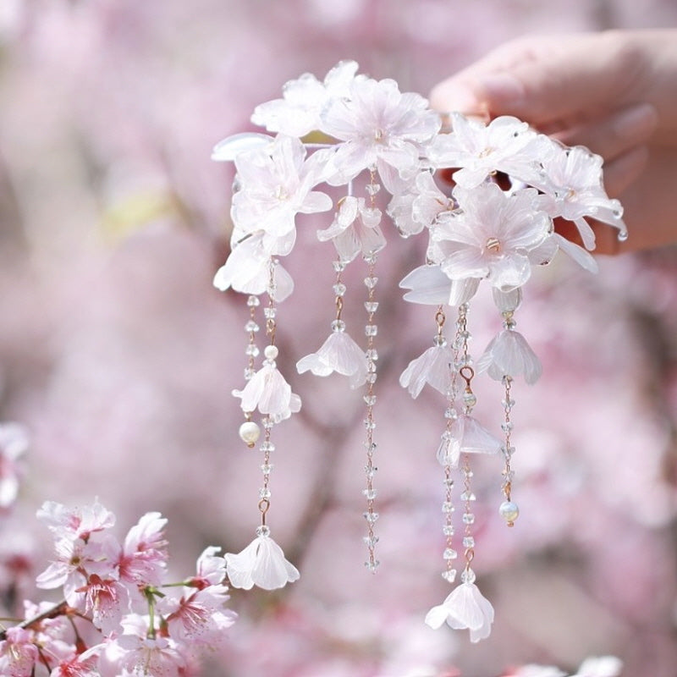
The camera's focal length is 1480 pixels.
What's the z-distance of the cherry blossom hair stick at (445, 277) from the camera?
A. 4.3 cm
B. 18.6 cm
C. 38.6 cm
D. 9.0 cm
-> C.
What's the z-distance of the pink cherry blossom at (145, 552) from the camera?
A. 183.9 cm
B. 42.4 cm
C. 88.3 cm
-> B.
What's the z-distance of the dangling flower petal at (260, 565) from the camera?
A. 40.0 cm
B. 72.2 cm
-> A.
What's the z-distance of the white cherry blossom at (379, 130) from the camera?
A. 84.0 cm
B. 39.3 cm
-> B.
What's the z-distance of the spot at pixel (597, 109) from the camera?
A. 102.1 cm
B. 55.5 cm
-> B.
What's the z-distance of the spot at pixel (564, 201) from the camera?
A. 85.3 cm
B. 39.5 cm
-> B.
